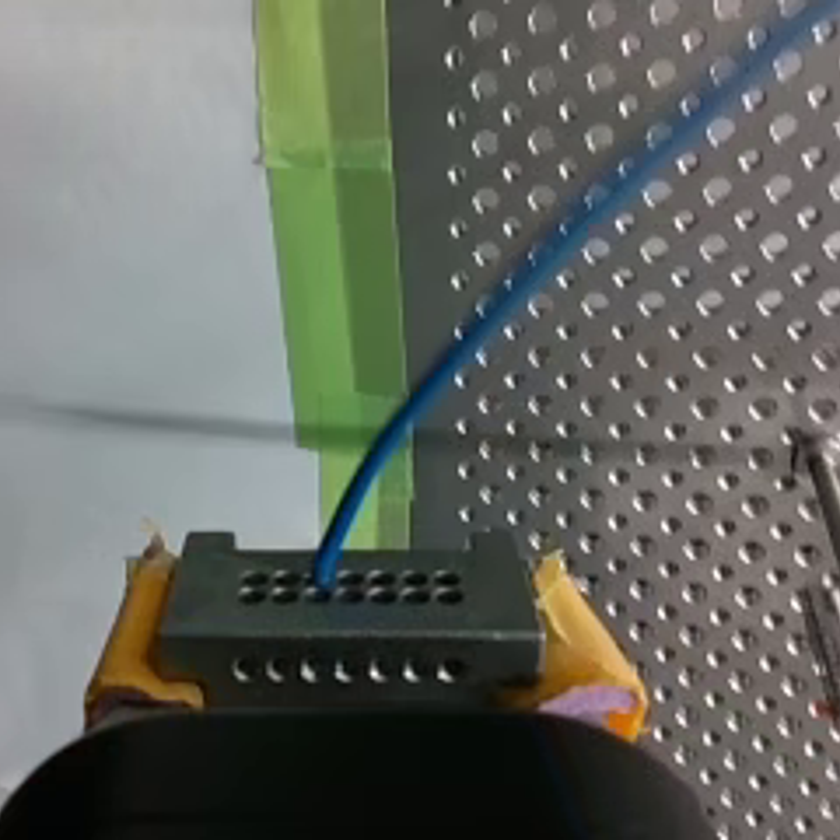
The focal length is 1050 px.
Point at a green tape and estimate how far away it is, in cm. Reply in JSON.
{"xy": [323, 257], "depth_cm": 41.7}
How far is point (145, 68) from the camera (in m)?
0.41
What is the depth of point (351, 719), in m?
0.09
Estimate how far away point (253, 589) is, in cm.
12.0
